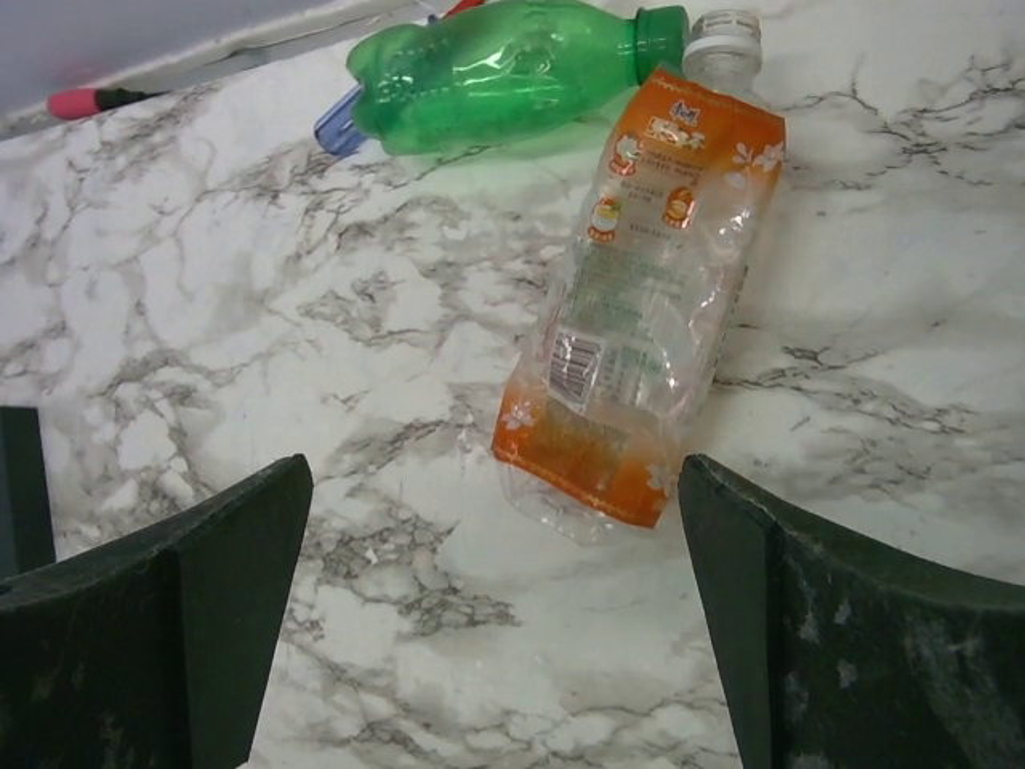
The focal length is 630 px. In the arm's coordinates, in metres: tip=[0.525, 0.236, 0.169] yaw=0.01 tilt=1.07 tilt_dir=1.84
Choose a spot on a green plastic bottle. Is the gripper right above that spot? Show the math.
Green plastic bottle: at (506, 71)
Spot straight below the gripper: (622, 473)
Error right in the picture: about -0.041 m
Error up in the picture: about 0.177 m
Picture right, in the arm's axes = (cos(yaw), sin(yaw)) = (cos(0.01), sin(0.01)) = (1.000, 0.010)
Picture up, in the arm's axes = (-sin(yaw), cos(yaw)) = (-0.010, 1.000)
Move = error right * picture right + error up * picture up = -0.041 * (1.000, 0.010) + 0.177 * (-0.010, 1.000) = (-0.043, 0.177) m
Goal = tip + move = (0.525, 0.236) + (-0.043, 0.177) = (0.482, 0.413) m
Distance to move = sqrt((-0.043)^2 + 0.177^2) = 0.182 m
Lined up (within 0.02 m)? 0.182 >= 0.02, so no
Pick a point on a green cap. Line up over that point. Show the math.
Green cap: at (660, 28)
Spot straight below the gripper: (622, 473)
Error right in the picture: about 0.027 m
Error up in the picture: about 0.180 m
Picture right, in the arm's axes = (cos(yaw), sin(yaw)) = (cos(0.01), sin(0.01)) = (1.000, 0.010)
Picture up, in the arm's axes = (-sin(yaw), cos(yaw)) = (-0.010, 1.000)
Move = error right * picture right + error up * picture up = 0.027 * (1.000, 0.010) + 0.180 * (-0.010, 1.000) = (0.025, 0.180) m
Goal = tip + move = (0.525, 0.236) + (0.025, 0.180) = (0.550, 0.416) m
Distance to move = sqrt(0.025^2 + 0.180^2) = 0.182 m
Lined up before moving (within 0.02 m)? 0.182 >= 0.02, so no
